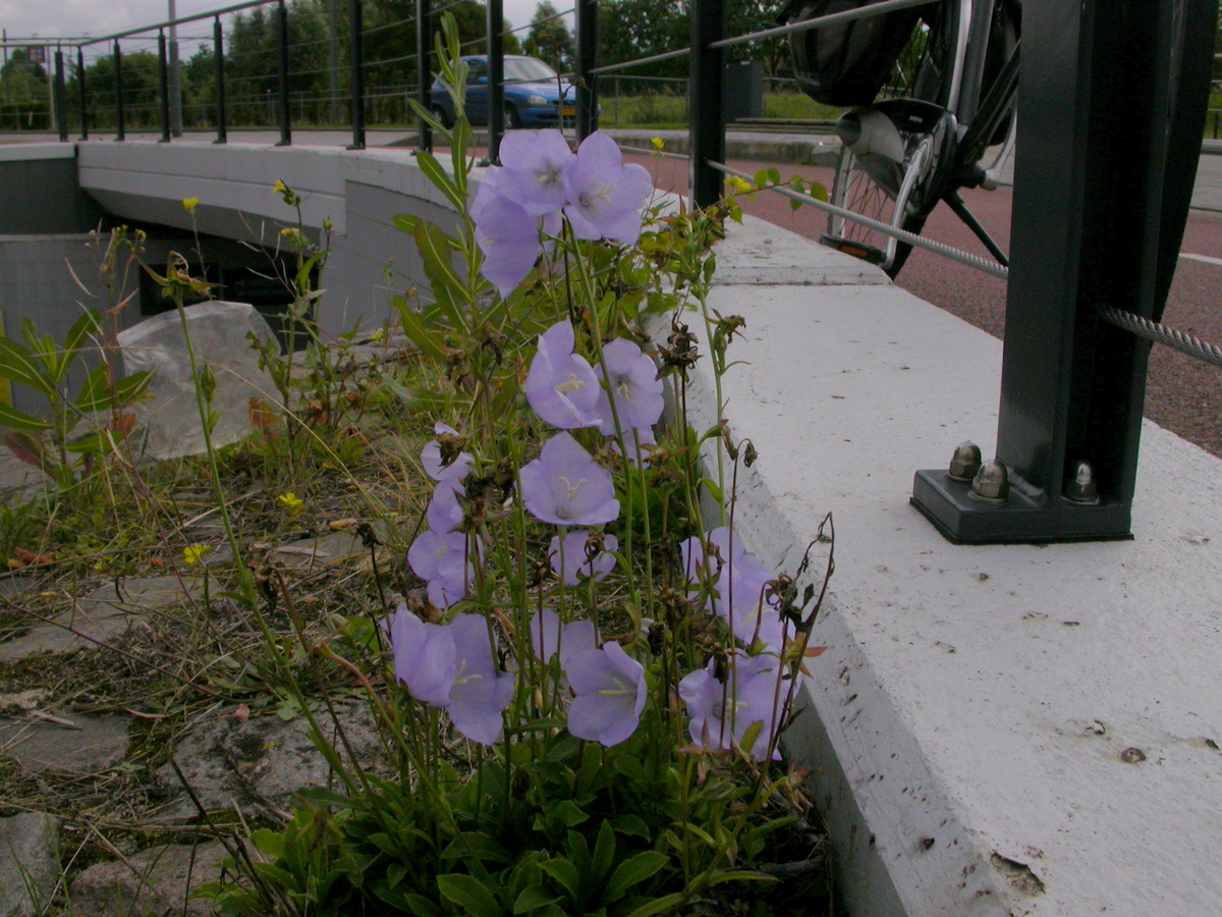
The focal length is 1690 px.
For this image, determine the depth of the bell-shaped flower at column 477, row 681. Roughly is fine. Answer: It's roughly 73 cm from the lens.
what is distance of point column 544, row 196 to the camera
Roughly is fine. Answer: I'd say 71 cm.
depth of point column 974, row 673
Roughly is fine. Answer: 79 cm or so.
